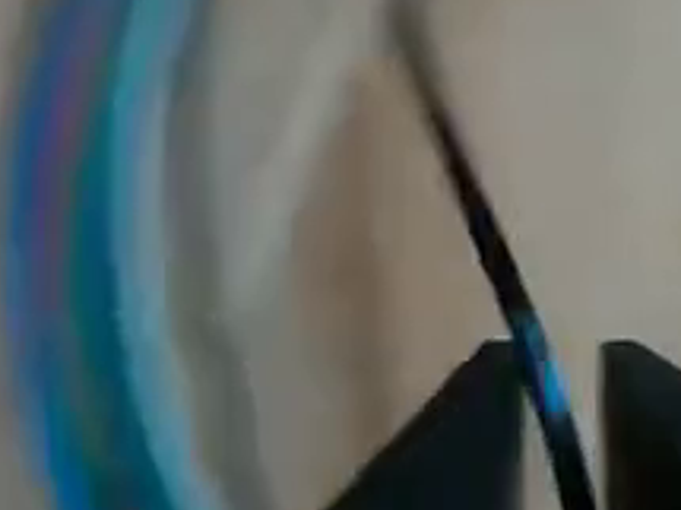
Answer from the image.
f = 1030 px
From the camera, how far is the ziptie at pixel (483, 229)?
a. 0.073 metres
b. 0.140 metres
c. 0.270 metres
b
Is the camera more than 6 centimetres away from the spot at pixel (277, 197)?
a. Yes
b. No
a
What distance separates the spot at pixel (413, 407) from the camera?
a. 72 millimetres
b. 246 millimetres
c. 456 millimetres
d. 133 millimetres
d
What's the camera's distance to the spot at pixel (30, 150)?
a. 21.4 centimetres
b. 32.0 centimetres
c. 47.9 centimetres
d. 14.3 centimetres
d
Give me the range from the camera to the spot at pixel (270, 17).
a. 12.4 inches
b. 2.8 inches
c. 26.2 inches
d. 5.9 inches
d
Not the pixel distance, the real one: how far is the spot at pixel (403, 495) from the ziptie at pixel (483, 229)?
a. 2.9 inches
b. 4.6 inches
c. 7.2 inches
a
